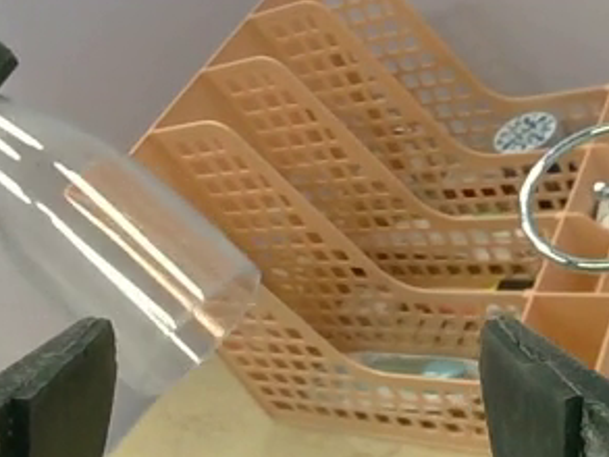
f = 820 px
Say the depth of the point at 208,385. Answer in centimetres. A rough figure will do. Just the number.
83

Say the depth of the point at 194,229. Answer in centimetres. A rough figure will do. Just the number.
25

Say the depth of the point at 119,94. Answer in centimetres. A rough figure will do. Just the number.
83

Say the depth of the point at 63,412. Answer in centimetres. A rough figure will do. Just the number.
12

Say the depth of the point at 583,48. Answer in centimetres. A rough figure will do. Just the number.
74

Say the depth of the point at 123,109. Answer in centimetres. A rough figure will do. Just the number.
83

